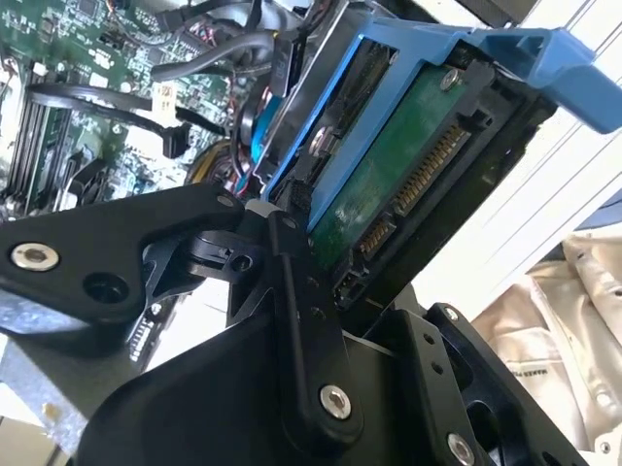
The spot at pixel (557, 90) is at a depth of 7.4 cm.
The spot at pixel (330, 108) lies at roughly 16.4 cm from the camera.
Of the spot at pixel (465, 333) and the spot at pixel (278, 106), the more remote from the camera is the spot at pixel (278, 106).
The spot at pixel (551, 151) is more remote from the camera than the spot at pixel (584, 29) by 5.9 cm.
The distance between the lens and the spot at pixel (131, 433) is 5.2 cm.
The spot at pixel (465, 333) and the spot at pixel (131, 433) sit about 8.9 cm from each other.
